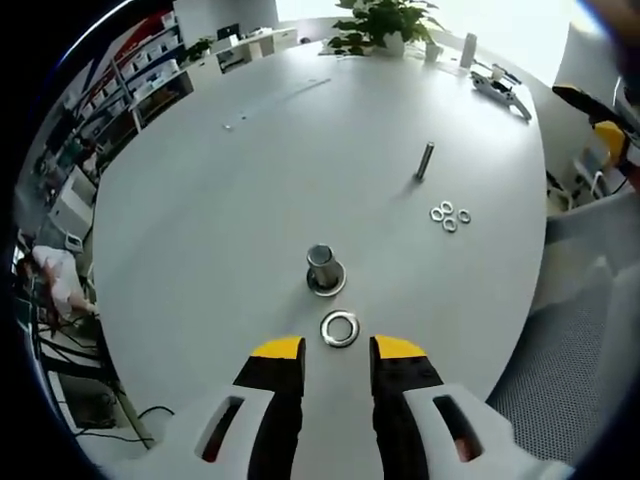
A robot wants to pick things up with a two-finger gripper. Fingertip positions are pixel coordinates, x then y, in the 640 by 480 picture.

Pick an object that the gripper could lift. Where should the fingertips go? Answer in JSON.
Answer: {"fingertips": [[290, 269], [358, 270]]}

